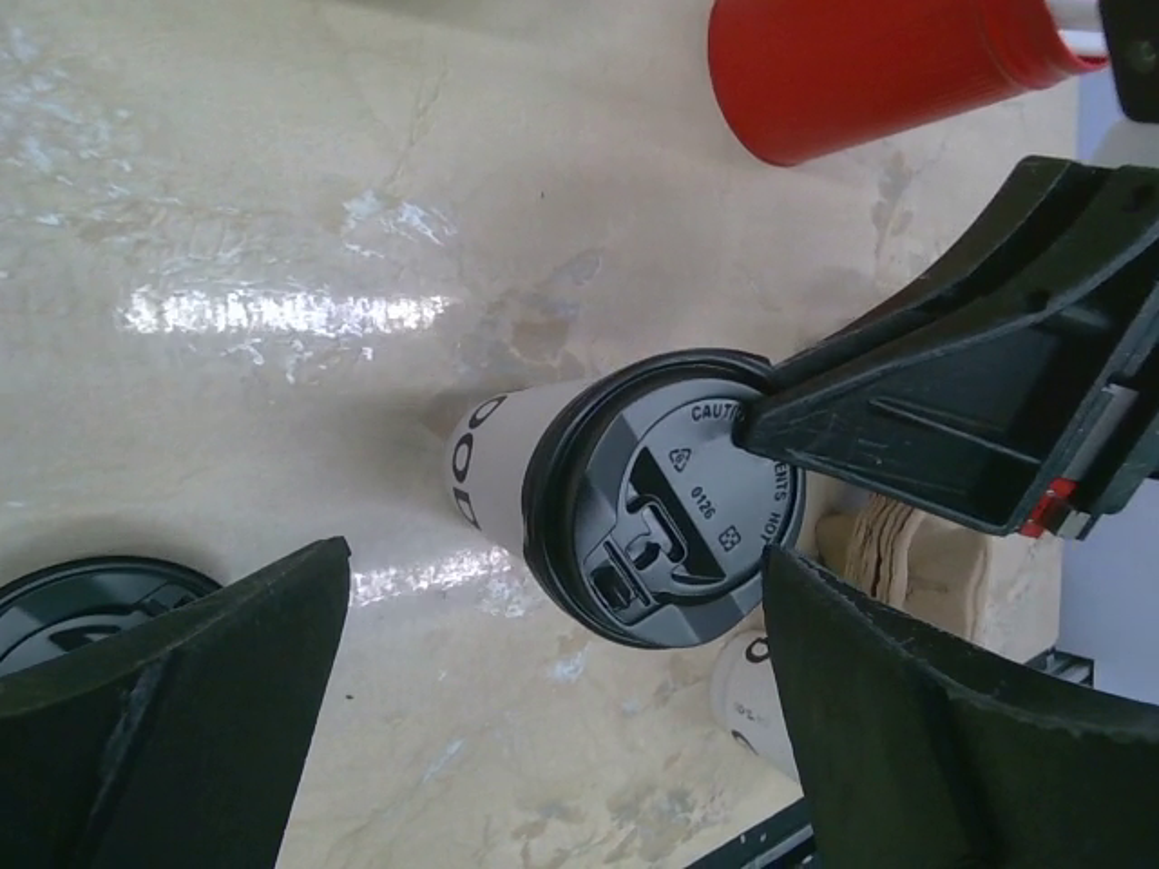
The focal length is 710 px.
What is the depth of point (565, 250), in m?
0.323
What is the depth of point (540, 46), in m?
0.308
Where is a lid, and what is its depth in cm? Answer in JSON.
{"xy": [69, 605], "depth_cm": 21.2}
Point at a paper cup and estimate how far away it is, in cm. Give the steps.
Location: (613, 480)
Opposite edges: (601, 381), (665, 647)
Apparent span = sqrt((665 - 601)^2 + (647 - 381)^2) = 274 px
Real span: about 7.9 cm
Depth = focal length * real span / apparent span = 710 * 7.9 / 274 = 20.5 cm
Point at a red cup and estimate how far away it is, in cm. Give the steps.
Location: (815, 76)
Opposite edges: (714, 83), (1054, 83)
Apparent span = 1054 - 714 = 340 px
Real span: about 15.3 cm
Depth = focal length * real span / apparent span = 710 * 15.3 / 340 = 31.9 cm
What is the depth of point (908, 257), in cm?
48.0
